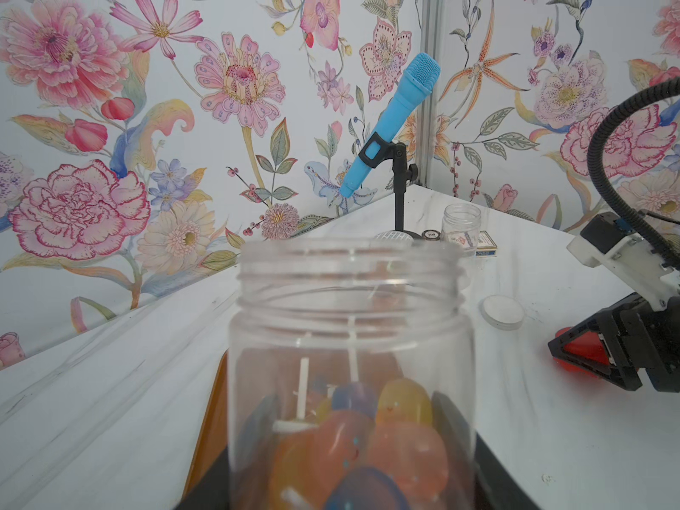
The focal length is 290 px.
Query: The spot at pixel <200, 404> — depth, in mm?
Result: 344 mm
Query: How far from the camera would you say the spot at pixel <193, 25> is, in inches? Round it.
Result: 17 in
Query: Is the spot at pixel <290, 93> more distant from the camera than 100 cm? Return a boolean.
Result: false
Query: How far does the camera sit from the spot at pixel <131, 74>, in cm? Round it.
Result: 41 cm
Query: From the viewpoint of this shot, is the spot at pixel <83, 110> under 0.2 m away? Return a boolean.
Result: false
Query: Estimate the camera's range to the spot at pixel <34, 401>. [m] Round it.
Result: 0.37 m
